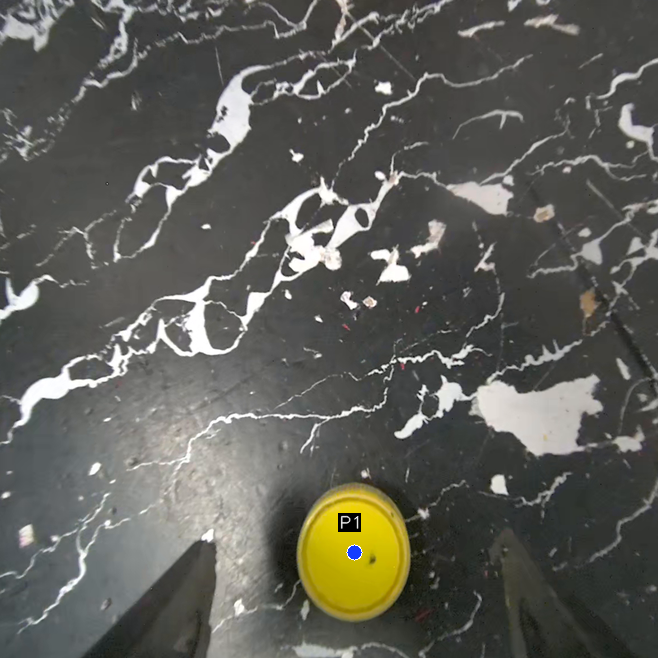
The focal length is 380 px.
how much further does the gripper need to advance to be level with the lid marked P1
Approx. 10 mm
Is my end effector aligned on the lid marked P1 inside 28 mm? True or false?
True
